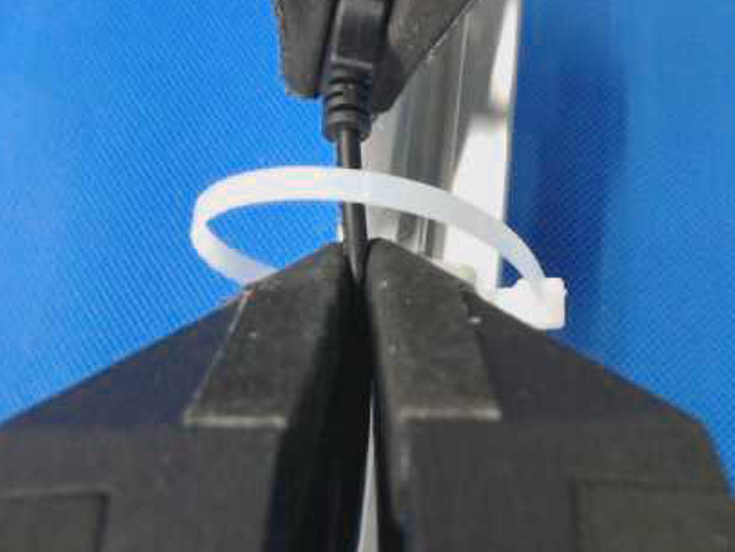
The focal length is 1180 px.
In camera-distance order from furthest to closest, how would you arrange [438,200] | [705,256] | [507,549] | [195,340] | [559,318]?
[705,256]
[559,318]
[438,200]
[195,340]
[507,549]

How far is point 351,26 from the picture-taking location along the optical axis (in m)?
0.150

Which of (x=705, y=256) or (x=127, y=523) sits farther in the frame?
(x=705, y=256)

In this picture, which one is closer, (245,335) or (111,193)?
(245,335)

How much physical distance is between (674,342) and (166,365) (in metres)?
0.149

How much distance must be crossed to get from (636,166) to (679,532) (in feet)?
0.579

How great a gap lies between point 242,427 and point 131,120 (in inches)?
6.58

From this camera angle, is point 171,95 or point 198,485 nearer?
point 198,485

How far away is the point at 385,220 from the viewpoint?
20.0cm

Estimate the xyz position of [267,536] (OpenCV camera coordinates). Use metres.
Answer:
(-0.007, 0.018, 0.081)

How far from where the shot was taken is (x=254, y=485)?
83mm

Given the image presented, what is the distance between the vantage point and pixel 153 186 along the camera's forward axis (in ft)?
0.796

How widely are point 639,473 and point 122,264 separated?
0.167 m

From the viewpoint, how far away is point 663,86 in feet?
0.836

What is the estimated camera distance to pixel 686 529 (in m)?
0.079

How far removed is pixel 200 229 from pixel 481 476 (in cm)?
9.4

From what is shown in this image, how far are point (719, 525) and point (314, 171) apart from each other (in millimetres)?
84

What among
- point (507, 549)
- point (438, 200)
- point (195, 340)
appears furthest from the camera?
point (438, 200)

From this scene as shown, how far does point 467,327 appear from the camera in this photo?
0.382ft

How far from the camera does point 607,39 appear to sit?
0.851ft

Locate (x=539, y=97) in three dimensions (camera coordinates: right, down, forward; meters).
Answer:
(0.037, -0.039, 0.253)

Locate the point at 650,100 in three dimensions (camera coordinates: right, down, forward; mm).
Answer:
(61, -38, 253)

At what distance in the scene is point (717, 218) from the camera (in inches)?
9.55
